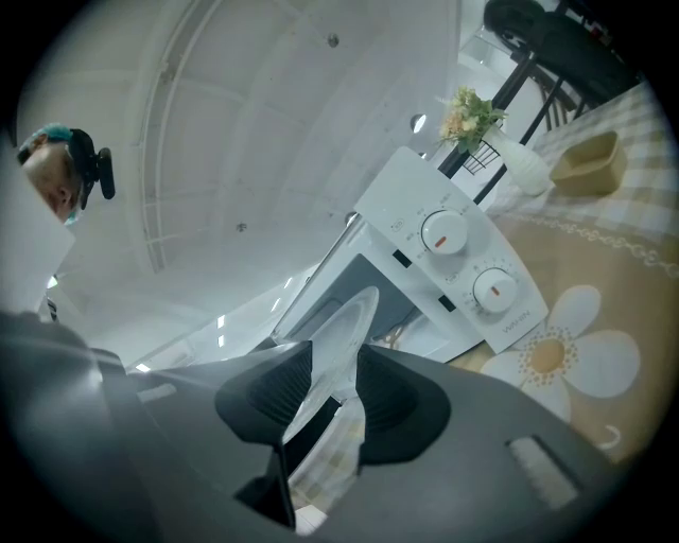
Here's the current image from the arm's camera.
* **point-to-point distance point (480,294)–point (221,381) (millimetres):** 193
* **range point (308,329) to point (239,132) (millimetres):** 2564
* **deeper of point (221,381) and point (480,294):** point (480,294)
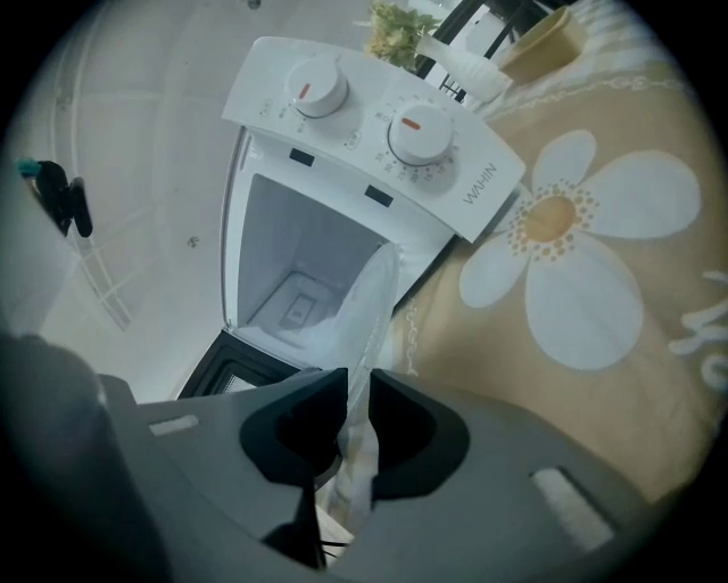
* **point-to-point distance point (387,191)–point (451,210) (millimetres):** 56
* **range point (413,279) to point (361,137) (millimetres):** 138
* **deeper of point (361,137) and point (387,191):** point (387,191)
